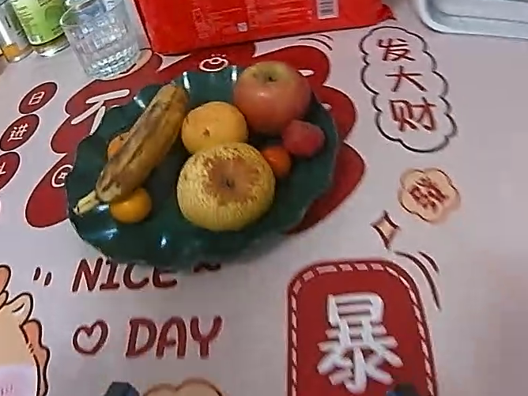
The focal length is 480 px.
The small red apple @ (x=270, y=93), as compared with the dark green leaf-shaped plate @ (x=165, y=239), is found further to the right in the image.
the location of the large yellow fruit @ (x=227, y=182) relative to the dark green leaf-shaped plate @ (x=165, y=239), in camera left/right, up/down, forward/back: 5.2 cm to the right, 3.8 cm up and 3.9 cm back
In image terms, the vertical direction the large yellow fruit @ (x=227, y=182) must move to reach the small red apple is up.
